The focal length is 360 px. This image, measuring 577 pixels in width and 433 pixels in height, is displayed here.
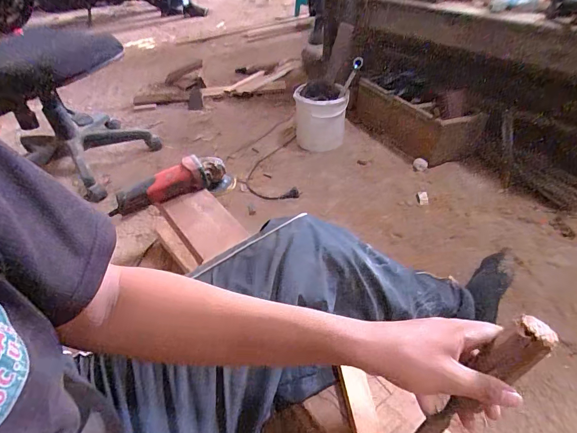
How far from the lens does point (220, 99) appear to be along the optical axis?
5.881ft

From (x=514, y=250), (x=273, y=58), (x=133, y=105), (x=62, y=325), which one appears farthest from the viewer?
(x=273, y=58)

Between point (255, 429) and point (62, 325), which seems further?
point (255, 429)

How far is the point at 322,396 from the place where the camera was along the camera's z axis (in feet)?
1.539

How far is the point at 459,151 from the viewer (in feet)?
3.765

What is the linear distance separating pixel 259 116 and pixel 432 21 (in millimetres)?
679

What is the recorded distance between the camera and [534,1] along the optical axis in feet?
3.351

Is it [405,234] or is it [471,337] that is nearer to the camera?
[471,337]

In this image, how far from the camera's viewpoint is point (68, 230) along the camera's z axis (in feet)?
0.929

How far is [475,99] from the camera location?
1109 millimetres

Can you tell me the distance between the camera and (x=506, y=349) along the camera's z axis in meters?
0.302

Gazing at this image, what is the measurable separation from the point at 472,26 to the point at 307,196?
656mm

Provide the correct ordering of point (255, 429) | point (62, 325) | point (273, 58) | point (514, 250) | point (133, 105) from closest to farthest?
point (62, 325) → point (255, 429) → point (514, 250) → point (133, 105) → point (273, 58)

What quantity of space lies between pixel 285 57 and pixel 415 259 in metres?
1.613

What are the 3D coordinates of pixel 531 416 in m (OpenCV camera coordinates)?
(0.440, 0.362, 0.660)

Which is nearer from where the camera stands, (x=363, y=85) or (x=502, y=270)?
(x=502, y=270)

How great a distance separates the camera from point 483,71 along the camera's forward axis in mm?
1056

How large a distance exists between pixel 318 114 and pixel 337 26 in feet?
2.904

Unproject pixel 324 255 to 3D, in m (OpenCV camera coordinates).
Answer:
(0.051, 0.054, 0.510)

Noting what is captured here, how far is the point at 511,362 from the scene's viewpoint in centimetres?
30.0

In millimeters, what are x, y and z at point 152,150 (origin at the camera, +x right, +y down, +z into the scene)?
(-547, -267, 1470)

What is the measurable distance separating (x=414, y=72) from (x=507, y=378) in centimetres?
108.2

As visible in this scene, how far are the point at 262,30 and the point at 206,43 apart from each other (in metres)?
0.411
